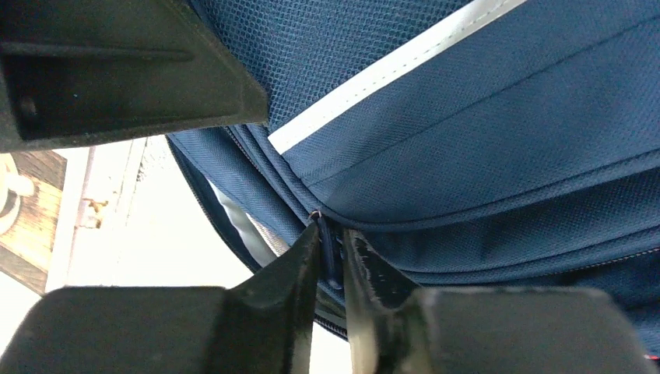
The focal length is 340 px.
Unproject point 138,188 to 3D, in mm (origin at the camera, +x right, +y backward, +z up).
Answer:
(-129, -221, 1)

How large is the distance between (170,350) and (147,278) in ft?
0.773

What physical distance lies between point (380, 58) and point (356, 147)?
3.3 centimetres

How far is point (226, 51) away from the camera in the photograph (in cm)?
11.4

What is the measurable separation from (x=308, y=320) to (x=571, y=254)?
9.8 cm

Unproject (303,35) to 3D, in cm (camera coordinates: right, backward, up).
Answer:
(-1.1, -12.1, 5.6)

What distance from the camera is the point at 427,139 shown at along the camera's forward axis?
0.122 meters

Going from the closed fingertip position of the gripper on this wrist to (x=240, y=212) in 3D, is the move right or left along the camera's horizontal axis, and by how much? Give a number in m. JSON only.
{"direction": "left", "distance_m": 0.046}

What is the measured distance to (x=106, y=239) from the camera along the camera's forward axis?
0.736 feet

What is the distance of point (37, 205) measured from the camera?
0.631 feet

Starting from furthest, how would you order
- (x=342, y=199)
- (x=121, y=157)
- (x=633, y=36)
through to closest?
1. (x=121, y=157)
2. (x=342, y=199)
3. (x=633, y=36)

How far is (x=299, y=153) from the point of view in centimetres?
13.8

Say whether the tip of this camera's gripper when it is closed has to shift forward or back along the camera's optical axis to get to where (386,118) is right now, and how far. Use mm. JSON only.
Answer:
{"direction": "back", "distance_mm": 27}

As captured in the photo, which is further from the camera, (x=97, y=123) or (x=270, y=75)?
(x=270, y=75)

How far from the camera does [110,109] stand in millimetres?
99

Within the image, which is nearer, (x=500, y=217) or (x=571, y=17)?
(x=571, y=17)

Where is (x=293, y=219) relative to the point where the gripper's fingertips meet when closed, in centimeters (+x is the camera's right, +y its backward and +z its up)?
(-1.8, -1.0, 0.5)

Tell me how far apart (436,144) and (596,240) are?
0.210 feet

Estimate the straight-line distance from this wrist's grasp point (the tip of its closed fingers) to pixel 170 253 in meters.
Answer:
0.132

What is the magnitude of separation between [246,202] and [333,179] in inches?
1.92

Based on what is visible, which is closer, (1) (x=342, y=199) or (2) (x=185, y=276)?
(1) (x=342, y=199)

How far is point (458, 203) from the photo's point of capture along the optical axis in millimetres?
127

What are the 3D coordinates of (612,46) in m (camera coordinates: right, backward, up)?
(0.078, -0.093, 0.041)

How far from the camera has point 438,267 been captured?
13.8 cm

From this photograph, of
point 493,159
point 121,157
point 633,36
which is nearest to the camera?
point 633,36

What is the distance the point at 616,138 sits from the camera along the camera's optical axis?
0.103 metres

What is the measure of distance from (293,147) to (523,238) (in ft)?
0.312
